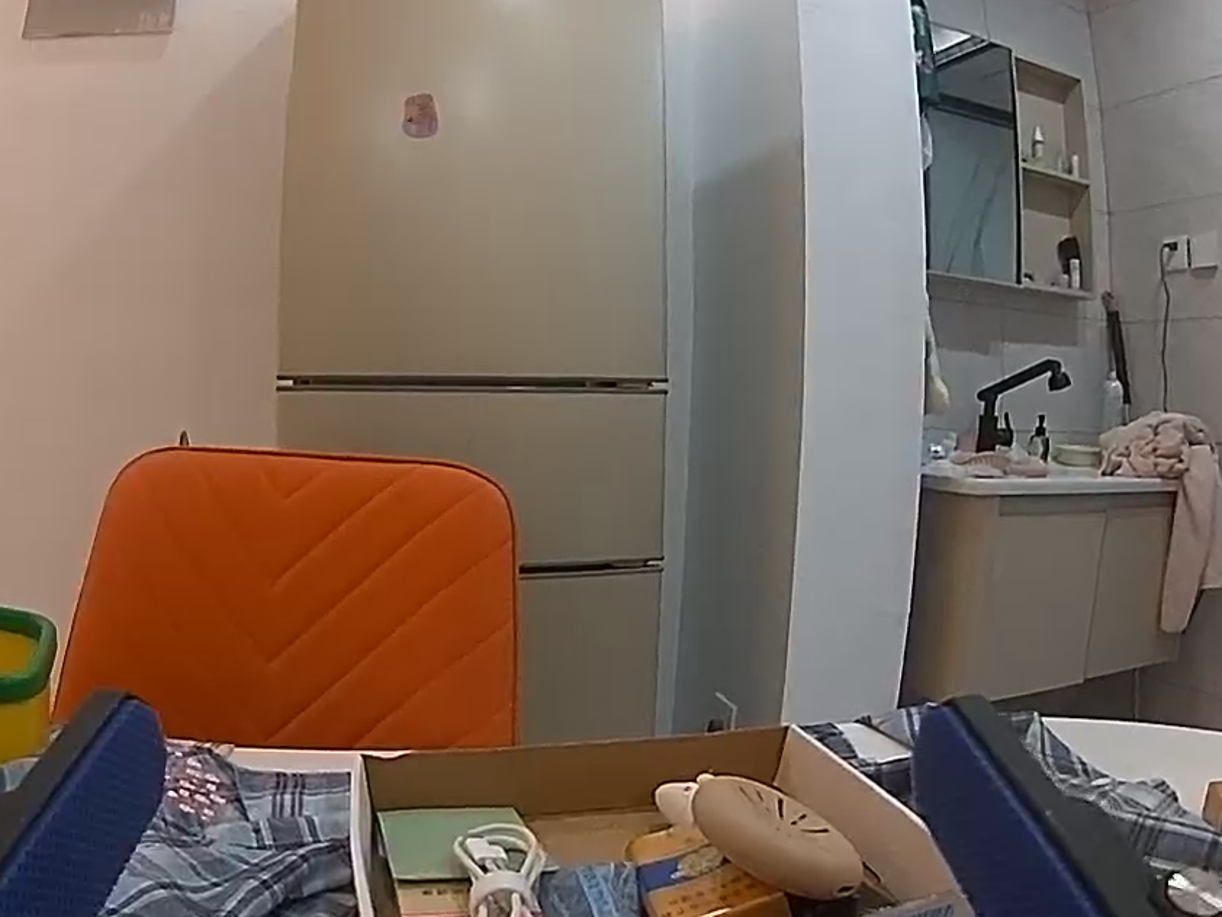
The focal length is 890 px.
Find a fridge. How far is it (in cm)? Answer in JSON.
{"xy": [475, 102], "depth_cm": 112.6}
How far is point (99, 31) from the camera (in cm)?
145.9
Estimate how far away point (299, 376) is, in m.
1.103
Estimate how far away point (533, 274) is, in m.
1.157
